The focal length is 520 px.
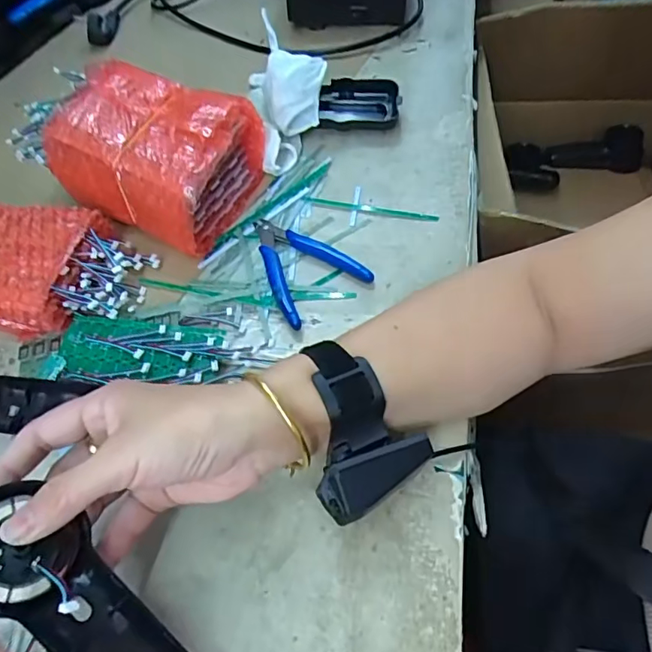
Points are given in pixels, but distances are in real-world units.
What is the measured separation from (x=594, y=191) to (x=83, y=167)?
83.8cm

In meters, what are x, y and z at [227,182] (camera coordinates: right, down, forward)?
(-0.091, -0.132, 0.483)

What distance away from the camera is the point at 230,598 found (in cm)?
31.2

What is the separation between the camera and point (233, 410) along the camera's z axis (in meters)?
0.273

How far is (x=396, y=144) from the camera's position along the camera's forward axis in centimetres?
52.4

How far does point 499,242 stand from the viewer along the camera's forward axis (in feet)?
1.540

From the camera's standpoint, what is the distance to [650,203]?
0.300m

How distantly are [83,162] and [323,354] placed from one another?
0.903 feet

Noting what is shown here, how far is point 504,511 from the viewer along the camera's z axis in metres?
0.407

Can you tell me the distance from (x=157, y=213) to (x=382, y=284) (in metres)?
0.193

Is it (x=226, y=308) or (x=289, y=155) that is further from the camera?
(x=289, y=155)

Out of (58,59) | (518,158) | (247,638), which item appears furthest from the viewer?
(518,158)

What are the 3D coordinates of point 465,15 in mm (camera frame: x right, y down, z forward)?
(166, -370, 624)

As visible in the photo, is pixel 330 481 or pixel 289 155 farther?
pixel 289 155

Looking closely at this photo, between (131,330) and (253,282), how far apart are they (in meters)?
0.104

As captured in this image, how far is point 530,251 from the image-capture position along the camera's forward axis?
1.165 feet

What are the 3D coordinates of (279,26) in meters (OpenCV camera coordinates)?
(-0.058, -0.376, 0.658)

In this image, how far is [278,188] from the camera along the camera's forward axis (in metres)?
0.501

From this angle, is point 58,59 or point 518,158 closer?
point 58,59

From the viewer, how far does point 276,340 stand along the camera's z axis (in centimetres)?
41.6

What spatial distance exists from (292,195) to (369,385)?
0.823 feet

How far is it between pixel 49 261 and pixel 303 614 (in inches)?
12.47

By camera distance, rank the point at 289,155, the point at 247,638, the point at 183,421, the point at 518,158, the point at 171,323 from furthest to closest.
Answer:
the point at 518,158 > the point at 289,155 > the point at 171,323 > the point at 247,638 > the point at 183,421
